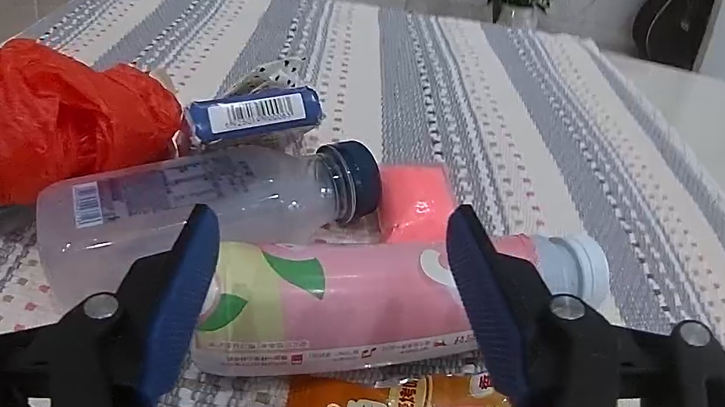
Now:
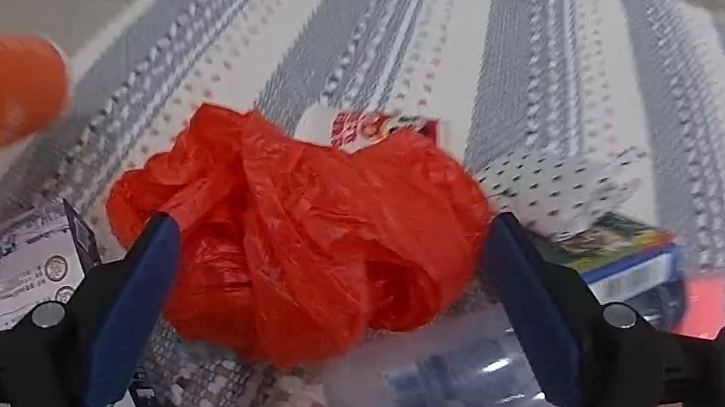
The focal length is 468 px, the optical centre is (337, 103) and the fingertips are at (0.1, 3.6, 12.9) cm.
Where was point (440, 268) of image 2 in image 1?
[120, 120]
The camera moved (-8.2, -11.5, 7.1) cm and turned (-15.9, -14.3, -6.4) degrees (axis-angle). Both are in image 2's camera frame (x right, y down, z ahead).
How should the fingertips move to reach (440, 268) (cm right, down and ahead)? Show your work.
Match in image 1: (120, 120)
Lens distortion: significant, but it mostly cancels in the depth
With the camera's turn undone = (120, 120) rotated by (15.9, 14.3, 6.4) degrees = (252, -26)
Shift in y = -26 - 268 = -294 px
Pixels from centre = -26 - 103 = -129 px
Depth = (focal length * move down - pixels from centre * move ahead) / shift = (468 * (-11.5) - (-129) * 7.1) / (-294) = (-5382 - (-915.9)) / (-294) = -4466.1 / (-294) = 15.2 cm
Right of the camera ≈ 3.6 cm
Down from the camera ≈ 5.7 cm
Offset = (right, down, depth) - fingertips = (3.6, 5.7, 15.2) - (0.1, 3.6, 12.9) = (3.5, 2.1, 2.3) cm
Between the fingers? no
